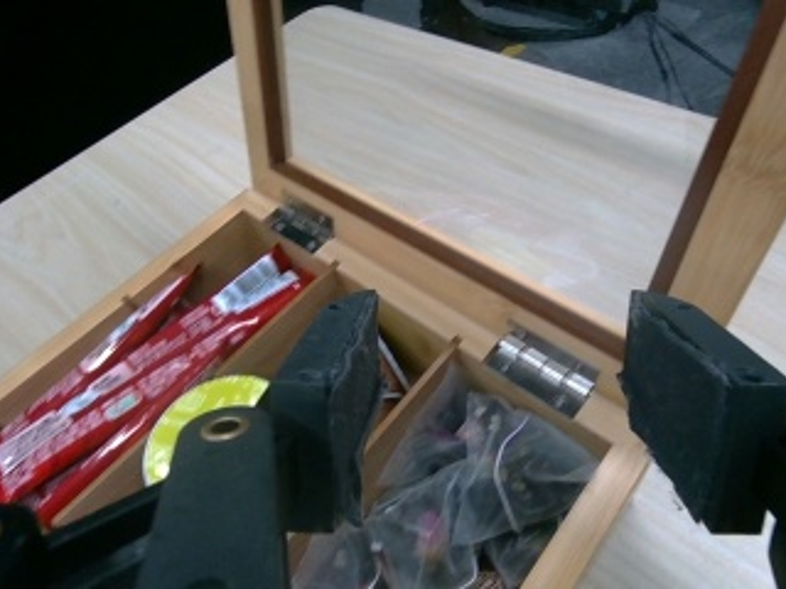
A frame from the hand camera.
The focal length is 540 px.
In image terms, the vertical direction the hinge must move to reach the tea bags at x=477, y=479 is down.
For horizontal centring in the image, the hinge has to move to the left.
